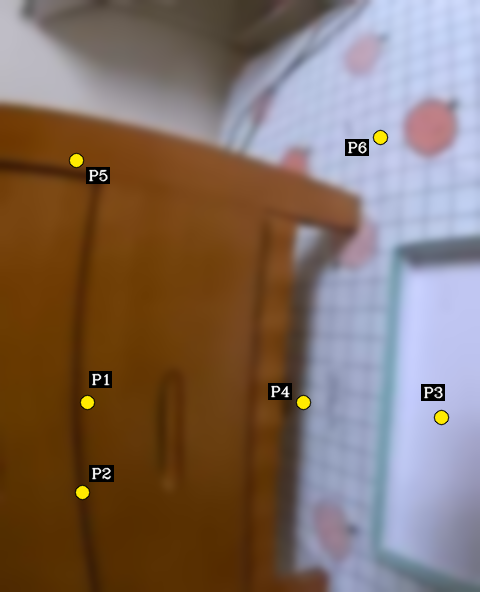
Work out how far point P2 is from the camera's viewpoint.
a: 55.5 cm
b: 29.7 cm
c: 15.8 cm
b
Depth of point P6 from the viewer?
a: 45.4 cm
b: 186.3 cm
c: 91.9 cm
a
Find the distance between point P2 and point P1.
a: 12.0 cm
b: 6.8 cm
b
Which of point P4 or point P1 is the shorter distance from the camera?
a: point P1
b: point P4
a
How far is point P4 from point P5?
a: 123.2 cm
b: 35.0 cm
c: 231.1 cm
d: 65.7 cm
b
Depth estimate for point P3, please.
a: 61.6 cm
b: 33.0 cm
b
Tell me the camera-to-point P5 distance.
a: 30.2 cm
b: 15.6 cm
a
